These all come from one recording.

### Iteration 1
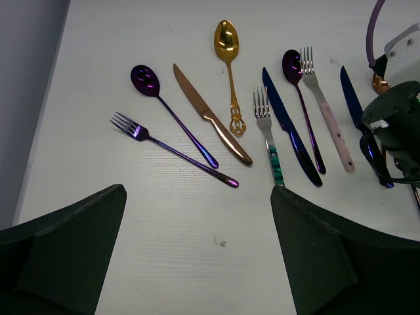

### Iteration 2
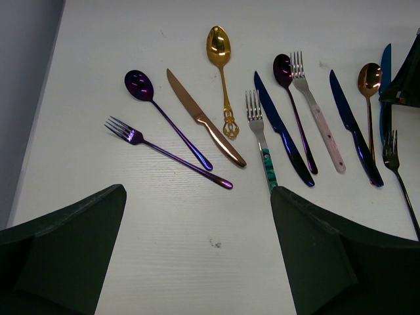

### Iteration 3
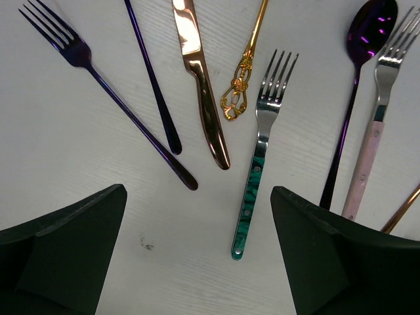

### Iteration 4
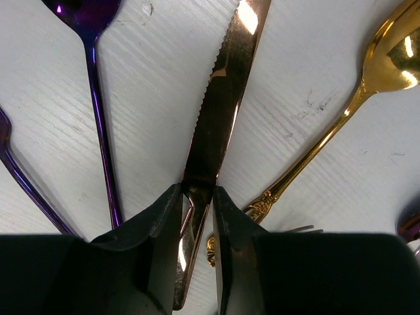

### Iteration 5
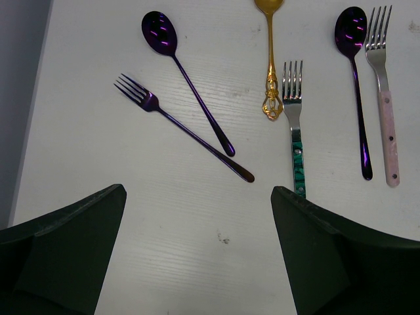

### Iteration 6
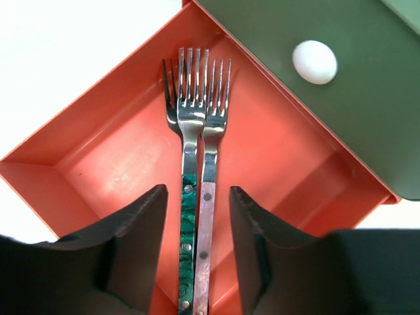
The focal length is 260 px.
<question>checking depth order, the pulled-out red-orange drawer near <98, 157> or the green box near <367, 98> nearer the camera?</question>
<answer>The green box</answer>
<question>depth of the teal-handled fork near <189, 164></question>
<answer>8.0in</answer>
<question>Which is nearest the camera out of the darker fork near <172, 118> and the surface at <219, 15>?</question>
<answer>The surface at <219, 15></answer>
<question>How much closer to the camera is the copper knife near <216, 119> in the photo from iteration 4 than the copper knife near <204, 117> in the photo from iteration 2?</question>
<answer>11.0in</answer>
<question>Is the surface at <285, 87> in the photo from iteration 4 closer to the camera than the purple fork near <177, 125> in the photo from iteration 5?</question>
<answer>Yes</answer>
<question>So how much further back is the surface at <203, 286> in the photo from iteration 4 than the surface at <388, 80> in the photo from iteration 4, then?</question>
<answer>2.7in</answer>
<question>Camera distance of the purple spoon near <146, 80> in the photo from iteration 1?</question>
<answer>15.8in</answer>
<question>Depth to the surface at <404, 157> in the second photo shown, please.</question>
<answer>15.5in</answer>
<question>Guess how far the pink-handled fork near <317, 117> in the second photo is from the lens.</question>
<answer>16.0in</answer>
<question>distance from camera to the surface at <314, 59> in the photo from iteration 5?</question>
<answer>12.7in</answer>
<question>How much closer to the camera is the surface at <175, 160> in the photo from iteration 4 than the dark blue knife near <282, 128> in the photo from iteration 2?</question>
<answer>10.3in</answer>
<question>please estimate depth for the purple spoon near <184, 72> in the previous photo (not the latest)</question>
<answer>13.1in</answer>
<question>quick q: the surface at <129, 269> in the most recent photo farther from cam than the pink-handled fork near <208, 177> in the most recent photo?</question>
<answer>No</answer>
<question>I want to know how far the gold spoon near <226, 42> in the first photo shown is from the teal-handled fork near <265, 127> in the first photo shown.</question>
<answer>6.2in</answer>
